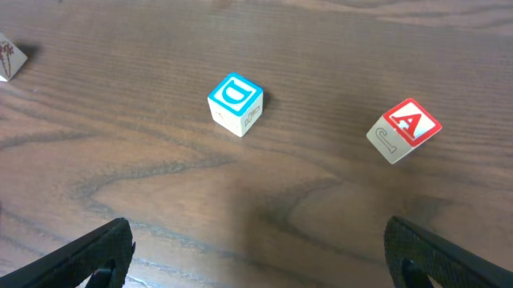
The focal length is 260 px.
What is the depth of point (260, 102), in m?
0.189
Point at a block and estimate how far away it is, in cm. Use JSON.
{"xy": [406, 125], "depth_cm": 17.3}
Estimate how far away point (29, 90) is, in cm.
22.2
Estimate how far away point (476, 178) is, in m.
0.184
